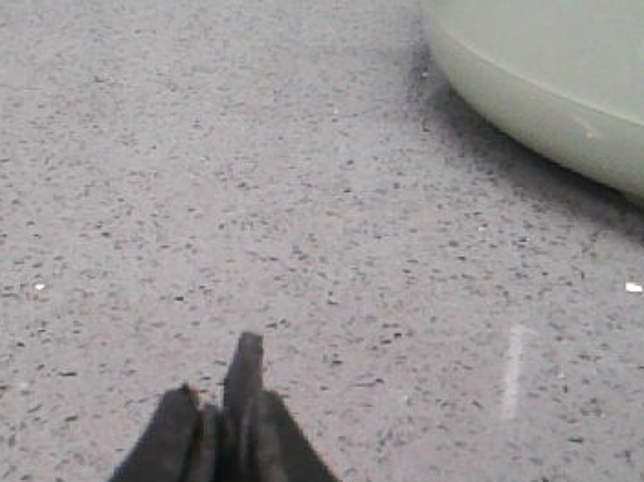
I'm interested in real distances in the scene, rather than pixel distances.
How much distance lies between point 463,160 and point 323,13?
6.12 inches

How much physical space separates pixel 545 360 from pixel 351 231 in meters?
0.07

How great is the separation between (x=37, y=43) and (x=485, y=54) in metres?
0.19

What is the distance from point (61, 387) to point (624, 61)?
0.17m

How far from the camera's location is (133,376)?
0.664 ft

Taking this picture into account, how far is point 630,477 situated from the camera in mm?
192

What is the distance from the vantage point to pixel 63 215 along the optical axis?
25.9 cm

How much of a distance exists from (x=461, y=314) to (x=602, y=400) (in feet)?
0.13

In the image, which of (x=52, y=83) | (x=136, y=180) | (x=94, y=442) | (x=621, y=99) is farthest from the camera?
(x=52, y=83)

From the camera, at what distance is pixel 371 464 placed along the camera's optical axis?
0.615ft

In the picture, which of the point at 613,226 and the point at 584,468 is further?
the point at 613,226

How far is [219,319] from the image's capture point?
22.3cm

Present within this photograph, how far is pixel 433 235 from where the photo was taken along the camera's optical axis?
26.8 cm

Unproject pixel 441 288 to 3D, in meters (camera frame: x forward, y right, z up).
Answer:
(0.244, 0.032, -0.013)

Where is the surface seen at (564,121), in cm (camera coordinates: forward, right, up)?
(27.1, 7.0, 3.4)

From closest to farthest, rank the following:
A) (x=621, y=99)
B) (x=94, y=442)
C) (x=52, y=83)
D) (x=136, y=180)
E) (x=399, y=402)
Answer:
(x=94, y=442) → (x=399, y=402) → (x=621, y=99) → (x=136, y=180) → (x=52, y=83)

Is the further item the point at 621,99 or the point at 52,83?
the point at 52,83

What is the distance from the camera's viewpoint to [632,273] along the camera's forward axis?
0.26 meters

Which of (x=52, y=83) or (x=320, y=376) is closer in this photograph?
(x=320, y=376)

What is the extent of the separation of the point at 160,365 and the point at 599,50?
5.80 inches

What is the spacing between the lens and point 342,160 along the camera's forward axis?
1.000 ft

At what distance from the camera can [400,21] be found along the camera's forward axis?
43.6 cm

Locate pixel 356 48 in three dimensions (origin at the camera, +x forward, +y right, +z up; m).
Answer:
(0.400, 0.015, 0.085)
